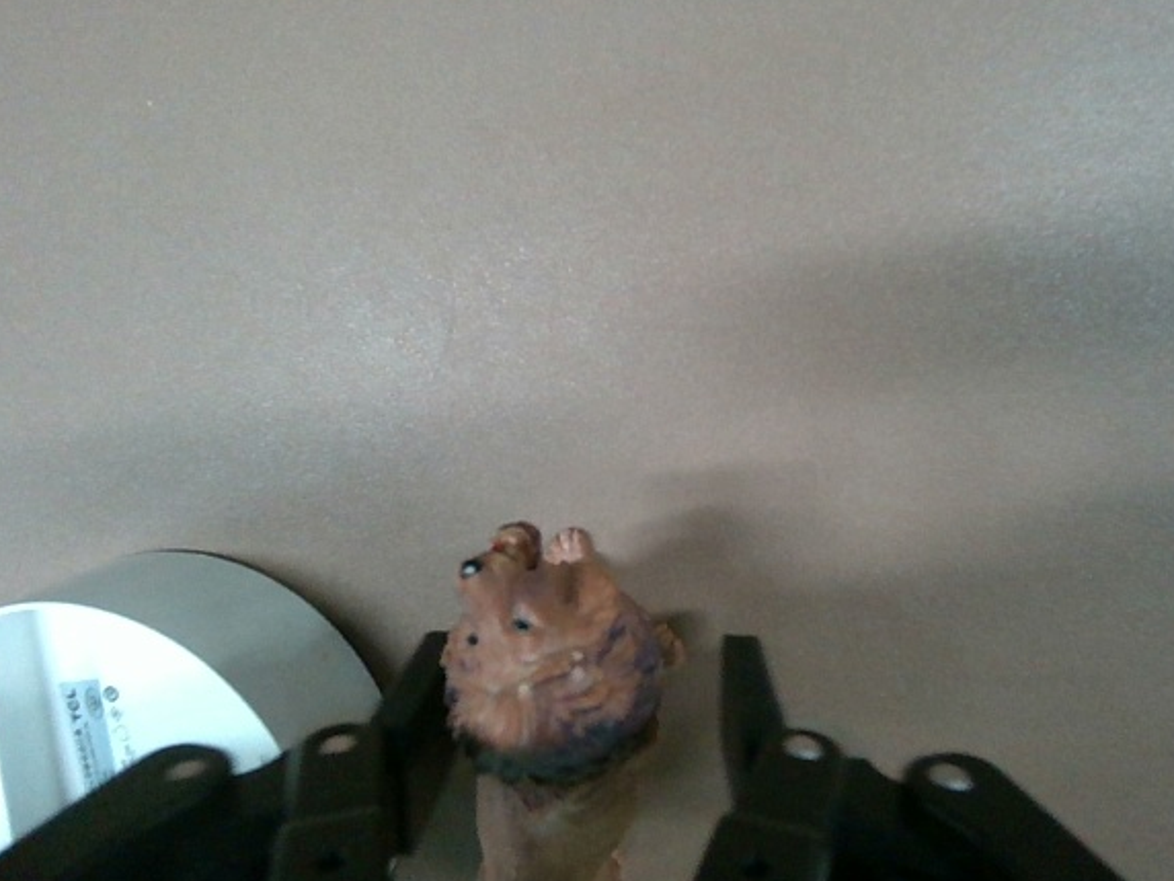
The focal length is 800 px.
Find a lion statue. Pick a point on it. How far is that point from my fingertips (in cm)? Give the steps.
Where the fingertips would meet: at (590, 708), depth ~ 16.4 cm
Lion statue: at (555, 686), depth ~ 11.3 cm
Ahead = object depth - fingertip depth = 11.3 - 16.4 = -5.1 cm
Right of the fingertips ~ -0.2 cm
Down from the fingertips ~ -2.2 cm
Straight-line distance = sqrt(ahead**2 + right**2 + down**2) = sqrt((-5.1)**2 + (-0.2)**2 + (-2.2)**2) = 5.6 cm
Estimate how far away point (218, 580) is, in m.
0.19
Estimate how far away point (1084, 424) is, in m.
0.16
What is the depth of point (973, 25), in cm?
15.9
